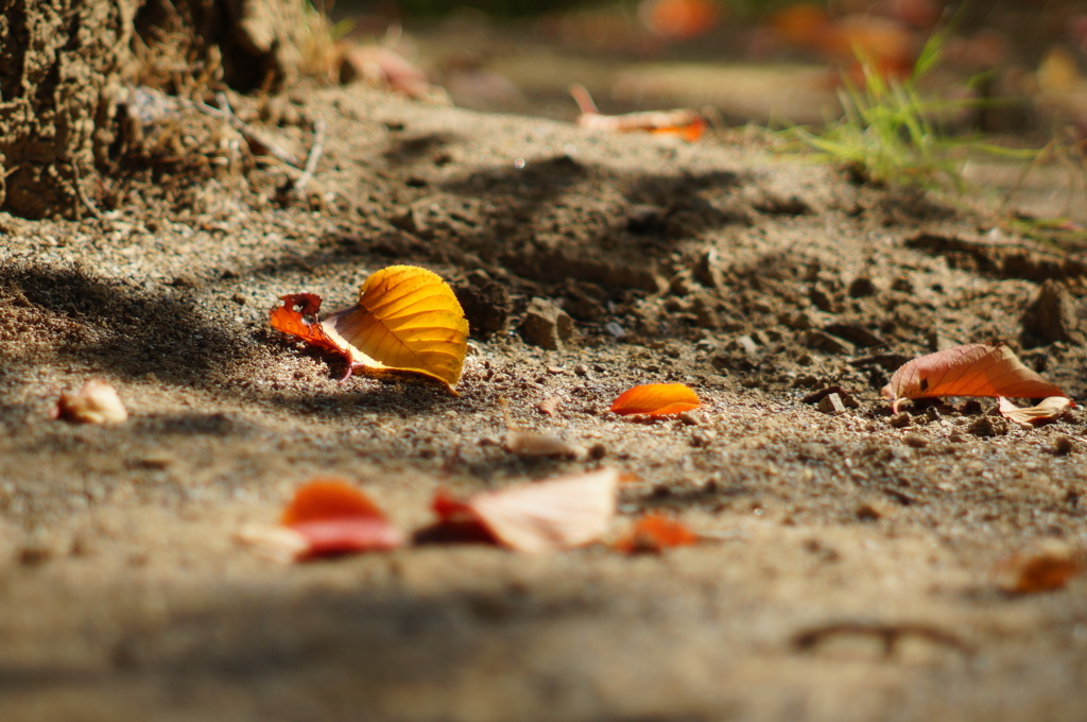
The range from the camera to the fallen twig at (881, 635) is 38.2 cm.
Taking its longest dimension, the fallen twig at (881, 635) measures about 4.7 cm.
